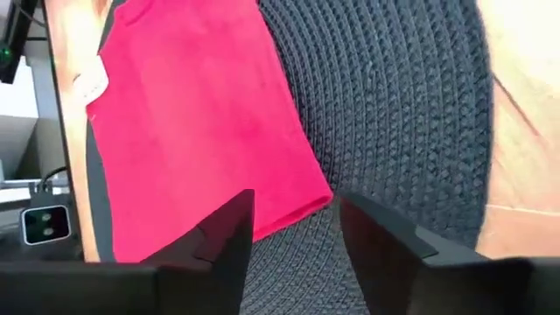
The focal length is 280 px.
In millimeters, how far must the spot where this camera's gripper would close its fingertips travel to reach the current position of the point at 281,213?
38

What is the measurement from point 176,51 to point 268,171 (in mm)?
122

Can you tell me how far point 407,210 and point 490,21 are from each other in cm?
7.1

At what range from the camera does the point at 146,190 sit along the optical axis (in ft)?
0.75

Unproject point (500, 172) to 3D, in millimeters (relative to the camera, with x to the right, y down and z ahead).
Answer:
(74, 5, 93)

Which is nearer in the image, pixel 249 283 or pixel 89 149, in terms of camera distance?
pixel 249 283

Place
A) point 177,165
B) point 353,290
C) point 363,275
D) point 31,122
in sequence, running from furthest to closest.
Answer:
point 31,122
point 177,165
point 353,290
point 363,275

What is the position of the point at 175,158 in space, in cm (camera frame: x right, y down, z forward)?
(-7.3, 0.1, 20.4)

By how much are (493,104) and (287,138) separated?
8.4 centimetres

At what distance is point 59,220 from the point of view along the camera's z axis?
1.130 ft

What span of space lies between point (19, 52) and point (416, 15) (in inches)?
30.19

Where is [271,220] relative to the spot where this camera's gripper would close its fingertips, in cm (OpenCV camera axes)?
(-1.4, 1.4, 4.0)

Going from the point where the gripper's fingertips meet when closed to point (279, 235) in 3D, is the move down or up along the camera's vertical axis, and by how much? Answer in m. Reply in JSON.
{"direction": "down", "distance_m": 0.022}

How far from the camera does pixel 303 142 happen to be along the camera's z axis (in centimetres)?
13.9

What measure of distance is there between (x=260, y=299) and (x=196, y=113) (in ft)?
0.40

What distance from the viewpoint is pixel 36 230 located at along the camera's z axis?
12.82 inches

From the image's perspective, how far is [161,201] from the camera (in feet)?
0.70

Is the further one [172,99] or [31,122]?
[31,122]

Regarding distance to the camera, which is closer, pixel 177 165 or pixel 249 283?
pixel 249 283

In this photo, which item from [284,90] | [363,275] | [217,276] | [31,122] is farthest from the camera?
[31,122]

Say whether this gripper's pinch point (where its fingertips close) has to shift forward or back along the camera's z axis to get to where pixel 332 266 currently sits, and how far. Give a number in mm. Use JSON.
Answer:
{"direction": "forward", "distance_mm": 21}

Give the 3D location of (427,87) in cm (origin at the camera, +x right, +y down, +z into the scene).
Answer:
(5.6, -2.6, 10.5)

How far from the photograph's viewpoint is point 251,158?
15.9cm

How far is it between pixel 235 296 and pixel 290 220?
0.07m

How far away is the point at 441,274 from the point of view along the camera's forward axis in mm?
53

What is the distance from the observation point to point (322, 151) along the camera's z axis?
134 millimetres

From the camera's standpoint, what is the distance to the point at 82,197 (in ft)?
1.15
